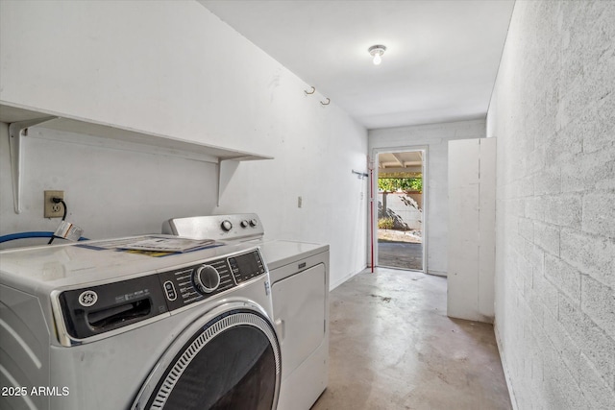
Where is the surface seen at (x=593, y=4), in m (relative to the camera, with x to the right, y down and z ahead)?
(0.69, -0.48, 0.75)

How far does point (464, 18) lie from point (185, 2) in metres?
1.84

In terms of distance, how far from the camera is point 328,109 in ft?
12.6

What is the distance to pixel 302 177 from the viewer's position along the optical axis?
3.22 m

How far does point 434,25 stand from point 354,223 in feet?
9.71

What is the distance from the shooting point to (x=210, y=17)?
6.81 ft

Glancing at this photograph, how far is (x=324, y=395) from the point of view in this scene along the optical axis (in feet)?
6.22

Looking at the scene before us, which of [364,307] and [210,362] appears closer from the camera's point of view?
[210,362]

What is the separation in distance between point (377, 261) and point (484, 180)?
2863 mm

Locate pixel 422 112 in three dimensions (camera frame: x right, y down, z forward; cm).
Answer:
(161, -129, 435)

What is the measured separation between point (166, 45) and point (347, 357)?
238cm

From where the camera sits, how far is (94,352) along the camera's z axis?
591 mm

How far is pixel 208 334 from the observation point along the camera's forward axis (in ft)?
2.65

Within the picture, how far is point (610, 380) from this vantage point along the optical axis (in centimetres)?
66

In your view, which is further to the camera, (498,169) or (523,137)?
(498,169)

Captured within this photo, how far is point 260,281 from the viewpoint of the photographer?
106cm

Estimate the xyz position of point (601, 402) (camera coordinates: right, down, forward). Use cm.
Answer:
(66, 44, 70)

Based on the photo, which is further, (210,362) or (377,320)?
(377,320)

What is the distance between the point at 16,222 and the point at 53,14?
2.84 feet

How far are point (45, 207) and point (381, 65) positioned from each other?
8.97 ft

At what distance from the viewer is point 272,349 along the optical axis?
1095 millimetres

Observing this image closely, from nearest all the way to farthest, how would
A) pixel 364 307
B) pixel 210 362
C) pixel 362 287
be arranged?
1. pixel 210 362
2. pixel 364 307
3. pixel 362 287

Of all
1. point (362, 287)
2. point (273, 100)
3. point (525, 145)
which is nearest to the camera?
point (525, 145)
